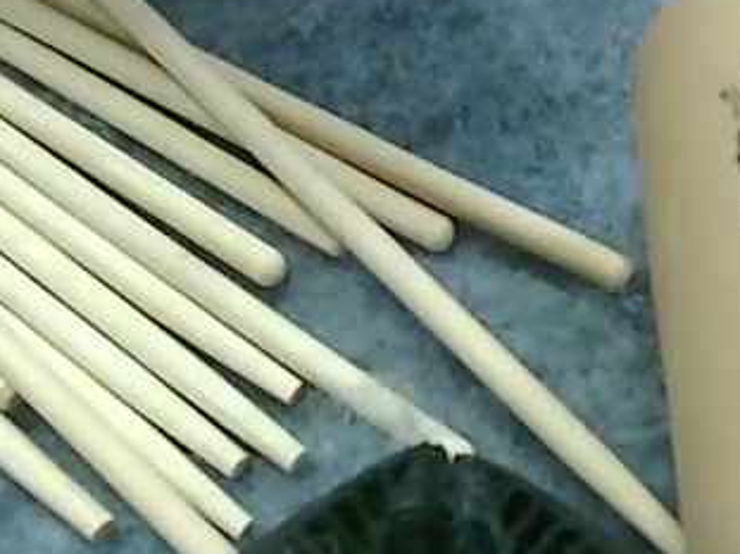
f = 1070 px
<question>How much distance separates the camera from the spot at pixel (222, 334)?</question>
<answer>approx. 6.4 in</answer>
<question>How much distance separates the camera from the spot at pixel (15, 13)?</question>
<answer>approx. 7.3 in</answer>
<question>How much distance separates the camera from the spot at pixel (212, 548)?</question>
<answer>approx. 6.0 in</answer>
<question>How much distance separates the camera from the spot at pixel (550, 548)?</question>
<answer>approx. 4.1 in</answer>
